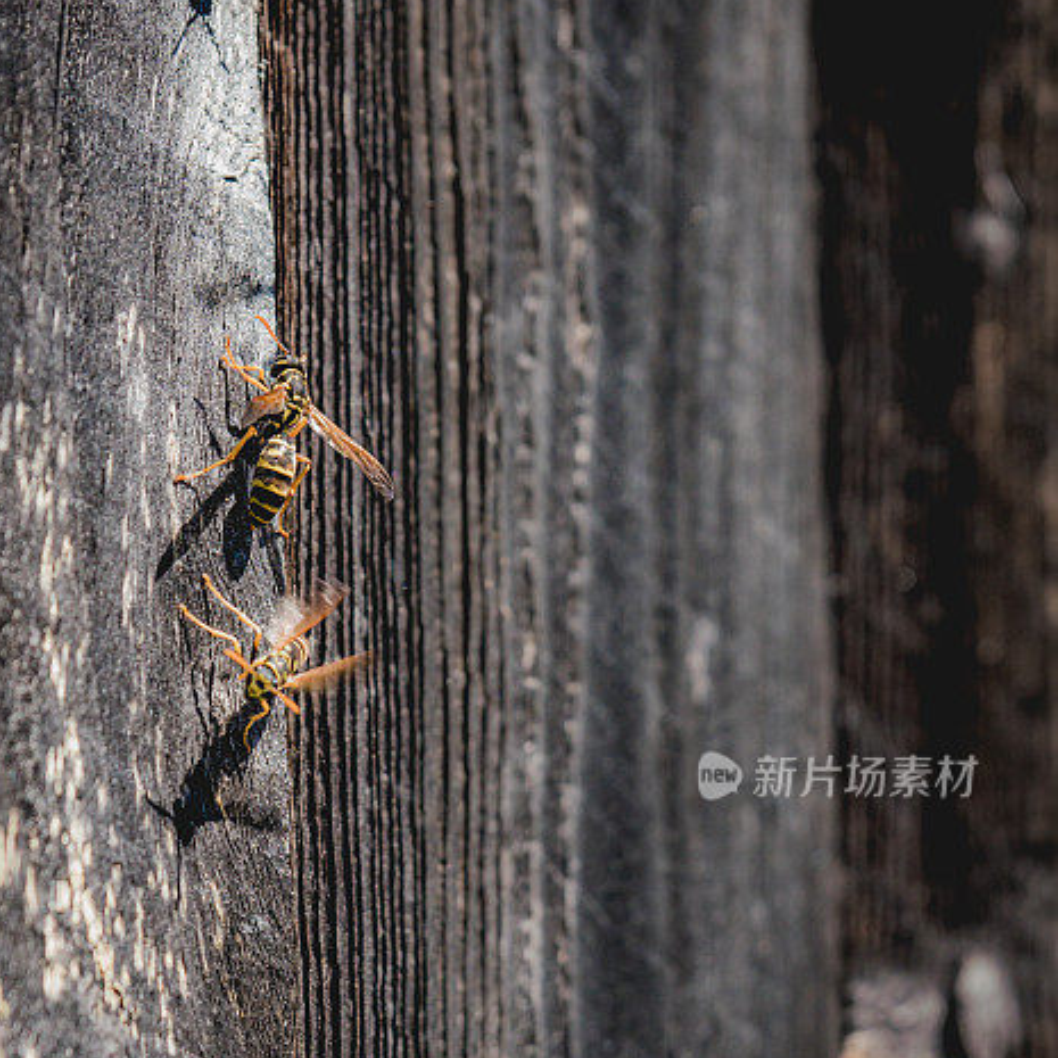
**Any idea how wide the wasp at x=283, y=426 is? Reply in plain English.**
Maybe 0.5 inches.

